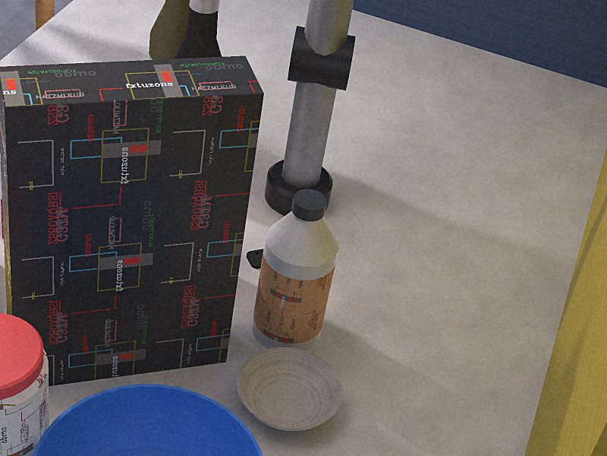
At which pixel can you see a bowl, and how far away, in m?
(289, 388), 1.023 m

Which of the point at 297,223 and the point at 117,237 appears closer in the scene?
the point at 117,237

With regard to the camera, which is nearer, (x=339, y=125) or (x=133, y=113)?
(x=133, y=113)

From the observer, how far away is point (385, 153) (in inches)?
52.69

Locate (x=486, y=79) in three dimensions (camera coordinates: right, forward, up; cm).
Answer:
(25.0, 150.6, 20.2)

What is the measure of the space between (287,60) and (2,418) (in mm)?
777

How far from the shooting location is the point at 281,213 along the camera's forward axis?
1.215 meters

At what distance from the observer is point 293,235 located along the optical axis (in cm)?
98.7

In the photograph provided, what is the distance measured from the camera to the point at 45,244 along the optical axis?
880mm

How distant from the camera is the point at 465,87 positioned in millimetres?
1482

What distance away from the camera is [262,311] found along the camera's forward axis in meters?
1.044

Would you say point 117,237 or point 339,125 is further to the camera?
point 339,125

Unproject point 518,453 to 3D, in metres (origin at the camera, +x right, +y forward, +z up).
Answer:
(0.196, 1.008, -0.205)

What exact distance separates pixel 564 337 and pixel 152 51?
1.748ft

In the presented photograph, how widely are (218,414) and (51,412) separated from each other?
0.161 meters

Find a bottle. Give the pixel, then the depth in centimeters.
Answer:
[295,276], 99.6 centimeters

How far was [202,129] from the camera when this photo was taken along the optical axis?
85.3cm

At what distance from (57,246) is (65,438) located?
154 millimetres

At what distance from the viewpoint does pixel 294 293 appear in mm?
1009
